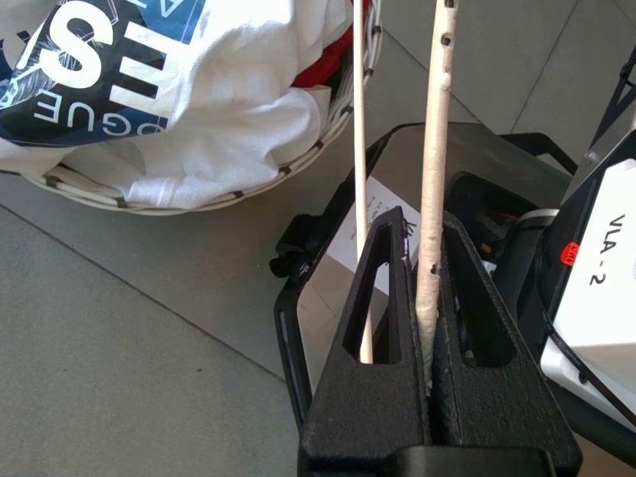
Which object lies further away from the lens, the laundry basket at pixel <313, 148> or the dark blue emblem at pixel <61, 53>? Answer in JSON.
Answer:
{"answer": "laundry basket"}
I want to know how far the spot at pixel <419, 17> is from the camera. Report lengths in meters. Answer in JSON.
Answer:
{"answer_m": 0.891}
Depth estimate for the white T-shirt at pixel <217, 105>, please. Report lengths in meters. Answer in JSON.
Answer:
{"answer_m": 0.306}
